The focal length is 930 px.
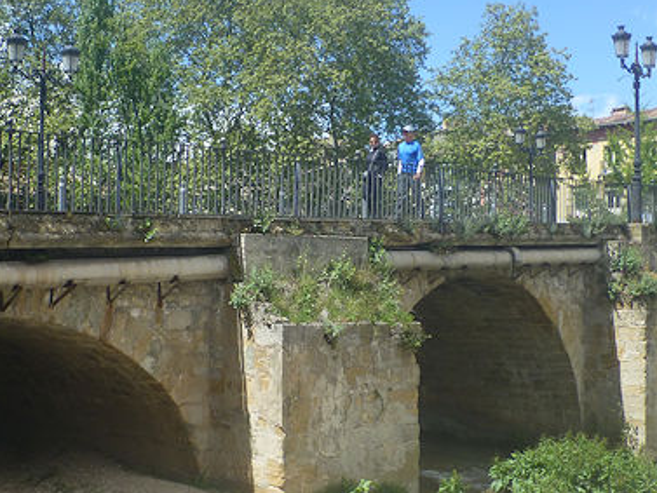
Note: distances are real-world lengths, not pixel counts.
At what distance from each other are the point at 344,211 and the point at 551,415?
6.89 meters

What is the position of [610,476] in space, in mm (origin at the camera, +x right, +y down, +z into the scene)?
(4314, 3529, 14367)

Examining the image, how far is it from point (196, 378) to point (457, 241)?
5.29 metres

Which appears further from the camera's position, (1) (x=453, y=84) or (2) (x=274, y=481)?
(1) (x=453, y=84)

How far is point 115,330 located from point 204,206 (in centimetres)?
227

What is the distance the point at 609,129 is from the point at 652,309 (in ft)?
119

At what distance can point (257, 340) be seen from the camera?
11.0 m

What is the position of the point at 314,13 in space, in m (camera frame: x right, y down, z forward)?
(-0.45, -7.18, 28.60)

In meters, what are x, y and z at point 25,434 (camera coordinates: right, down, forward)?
(-4.54, 2.81, 13.57)

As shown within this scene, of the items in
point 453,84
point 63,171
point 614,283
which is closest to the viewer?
point 63,171

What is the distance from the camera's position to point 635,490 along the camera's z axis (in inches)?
560

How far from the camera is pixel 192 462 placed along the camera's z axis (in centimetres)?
1138

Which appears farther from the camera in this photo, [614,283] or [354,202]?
[614,283]

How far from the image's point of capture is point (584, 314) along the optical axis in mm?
17536

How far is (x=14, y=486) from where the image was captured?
10657mm

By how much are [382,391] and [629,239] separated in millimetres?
7817

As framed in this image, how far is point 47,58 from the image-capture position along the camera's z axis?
29.7m

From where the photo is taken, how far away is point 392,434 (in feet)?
39.5

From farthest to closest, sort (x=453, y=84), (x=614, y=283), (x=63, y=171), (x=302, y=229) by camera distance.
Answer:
1. (x=453, y=84)
2. (x=614, y=283)
3. (x=302, y=229)
4. (x=63, y=171)

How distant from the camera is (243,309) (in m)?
11.2

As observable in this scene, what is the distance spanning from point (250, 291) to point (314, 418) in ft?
5.64

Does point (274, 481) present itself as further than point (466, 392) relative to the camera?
No

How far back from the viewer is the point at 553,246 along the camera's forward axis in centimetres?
1670
